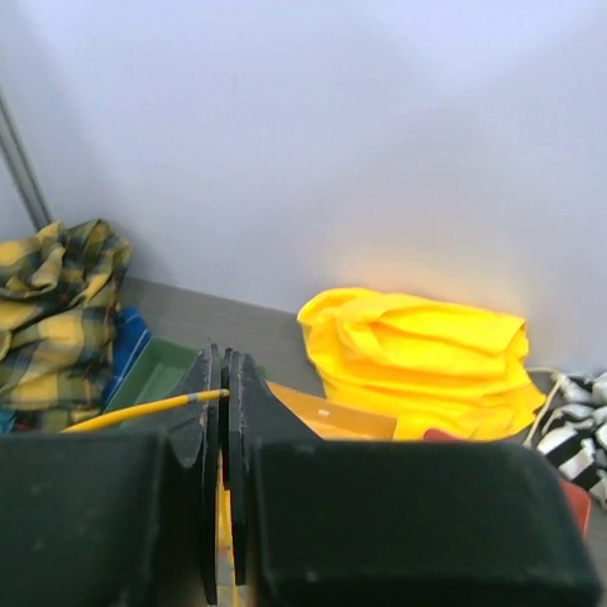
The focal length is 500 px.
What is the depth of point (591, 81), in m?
0.461
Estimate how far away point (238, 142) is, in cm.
64.7
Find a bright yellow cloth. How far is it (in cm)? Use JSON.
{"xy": [428, 363], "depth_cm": 62.2}
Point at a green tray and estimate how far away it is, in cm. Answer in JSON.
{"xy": [163, 363], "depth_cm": 77.2}
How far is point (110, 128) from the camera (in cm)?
70.7
